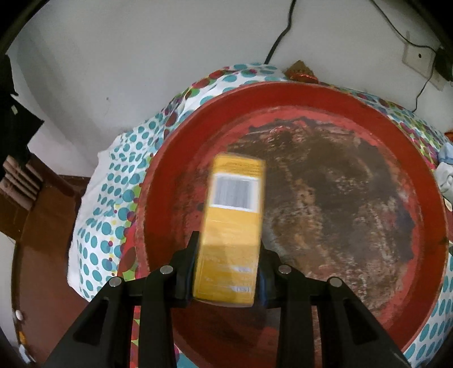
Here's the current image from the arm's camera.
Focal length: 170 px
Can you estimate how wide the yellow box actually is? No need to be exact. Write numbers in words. Thirty-one millimetres
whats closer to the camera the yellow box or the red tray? The yellow box
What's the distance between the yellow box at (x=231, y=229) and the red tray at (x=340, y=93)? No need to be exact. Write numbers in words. Two hundred thirty-seven millimetres
